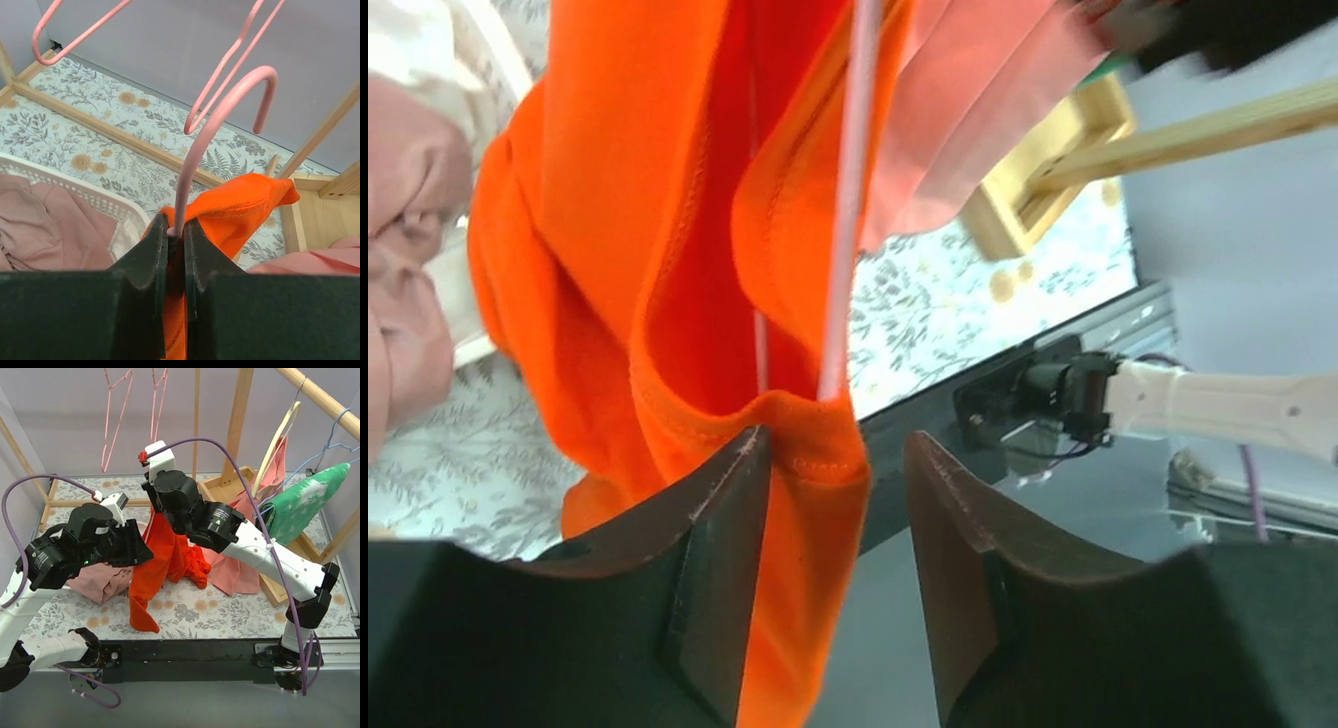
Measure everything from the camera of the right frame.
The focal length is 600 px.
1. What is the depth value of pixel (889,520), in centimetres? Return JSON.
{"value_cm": 57.5}
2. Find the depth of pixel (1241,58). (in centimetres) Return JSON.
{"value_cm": 7.5}
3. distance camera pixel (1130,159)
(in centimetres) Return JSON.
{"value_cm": 53.3}
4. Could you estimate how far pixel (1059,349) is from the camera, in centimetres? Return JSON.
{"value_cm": 68.0}
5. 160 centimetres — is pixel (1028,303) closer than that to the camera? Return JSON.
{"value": true}
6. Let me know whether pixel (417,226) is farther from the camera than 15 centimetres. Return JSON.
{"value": true}
